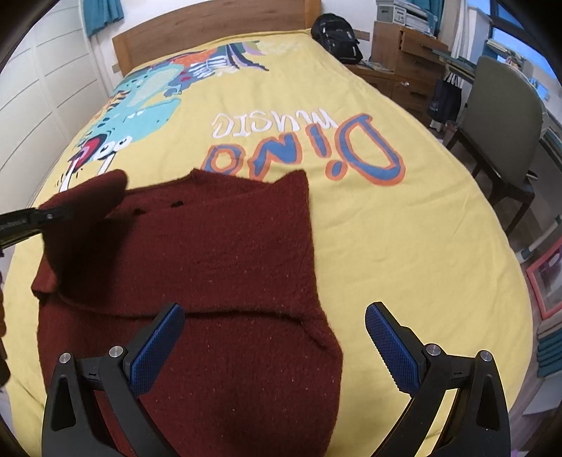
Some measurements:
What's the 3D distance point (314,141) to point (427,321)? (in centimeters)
33.6 cm

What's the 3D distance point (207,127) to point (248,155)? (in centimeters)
16.8 cm

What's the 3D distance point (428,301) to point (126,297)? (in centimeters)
36.4 cm

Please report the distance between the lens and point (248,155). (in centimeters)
34.2 cm

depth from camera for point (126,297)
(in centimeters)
21.4 cm

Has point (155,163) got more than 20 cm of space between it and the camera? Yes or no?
yes

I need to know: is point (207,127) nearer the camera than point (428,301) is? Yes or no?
no

